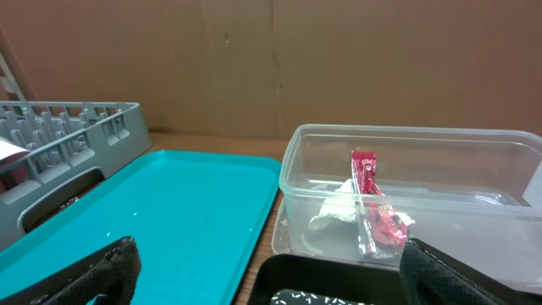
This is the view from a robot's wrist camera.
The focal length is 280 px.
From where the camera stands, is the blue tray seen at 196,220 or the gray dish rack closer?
blue tray
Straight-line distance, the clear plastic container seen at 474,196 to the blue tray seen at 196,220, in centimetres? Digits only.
40.3
